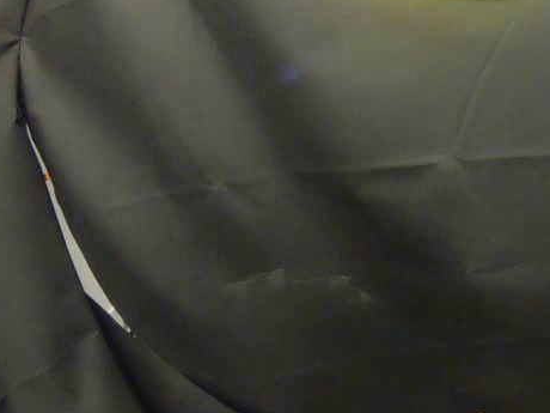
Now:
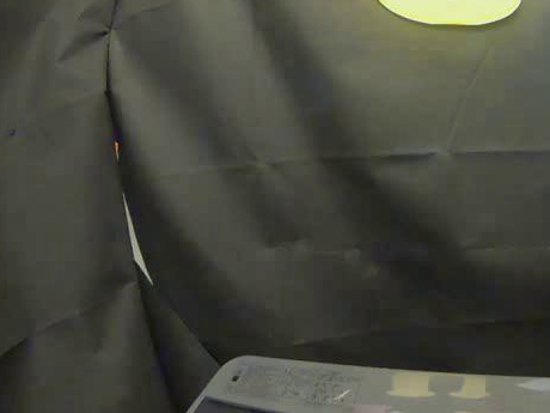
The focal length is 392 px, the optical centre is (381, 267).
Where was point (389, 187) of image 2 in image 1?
[379, 205]
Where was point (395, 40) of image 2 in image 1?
[381, 13]
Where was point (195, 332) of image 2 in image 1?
[175, 366]
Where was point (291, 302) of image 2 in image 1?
[273, 335]
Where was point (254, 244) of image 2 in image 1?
[222, 278]
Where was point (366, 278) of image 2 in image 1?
[357, 307]
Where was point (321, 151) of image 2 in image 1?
[290, 164]
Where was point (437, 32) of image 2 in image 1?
[438, 2]
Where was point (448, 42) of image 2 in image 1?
[454, 15]
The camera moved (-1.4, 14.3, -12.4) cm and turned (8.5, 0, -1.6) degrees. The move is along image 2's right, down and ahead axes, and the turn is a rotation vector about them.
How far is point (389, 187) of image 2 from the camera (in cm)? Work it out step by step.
Same point in image 1: (379, 205)
Lens distortion: too large to triangulate
Depth by eye ≈ 66.8 cm
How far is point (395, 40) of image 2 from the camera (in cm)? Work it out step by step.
Same point in image 1: (381, 13)
Lens distortion: too large to triangulate
Depth by eye ≈ 56.8 cm
